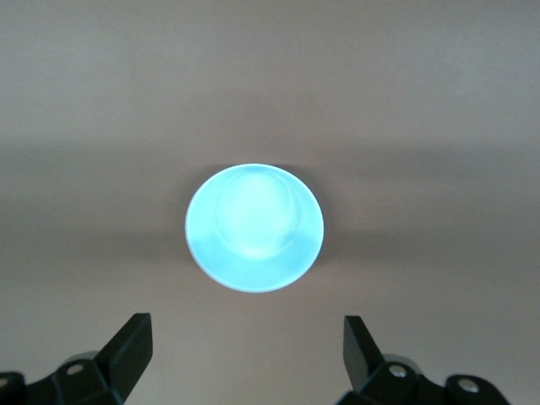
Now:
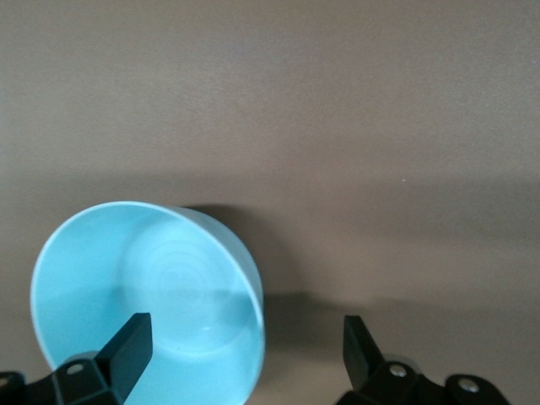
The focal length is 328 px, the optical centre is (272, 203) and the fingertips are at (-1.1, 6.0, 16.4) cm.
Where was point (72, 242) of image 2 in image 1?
[205, 193]
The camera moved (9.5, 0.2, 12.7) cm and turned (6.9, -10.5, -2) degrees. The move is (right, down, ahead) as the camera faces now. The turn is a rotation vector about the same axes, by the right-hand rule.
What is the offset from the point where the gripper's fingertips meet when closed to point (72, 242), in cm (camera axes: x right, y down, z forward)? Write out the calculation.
Match in image 1: (205, 193)
Lens distortion: small
With the camera's turn undone = (205, 193) rotated by (-6.9, 10.5, 2) degrees = (266, 231)
Shift in x = 266 − 72 = 194 px
Pixels from centre = 266 − 272 = -6 px
Depth = (focal length × move right − pixels from centre × move ahead) ÷ shift = (328 × 9.5 − (-6) × 12.7) ÷ 194 = (3116 − (-76.2)) ÷ 194 = 3192.2 ÷ 194 = 16.5 cm
Right of the camera = (x − centre x) × depth ÷ focal length = (72 − 272) × 16.5 ÷ 328 = -10.1 cm
Down from the camera = (y − centre y) × depth ÷ focal length = (242 − 203) × 16.5 ÷ 328 = 2.0 cm
From the fingertips = (right, down, depth) − fingertips = (-10.1, 2.0, 16.5) − (-1.1, 6.0, 16.4) = (-9.0, -4.0, 0.1) cm
Between the fingers? no
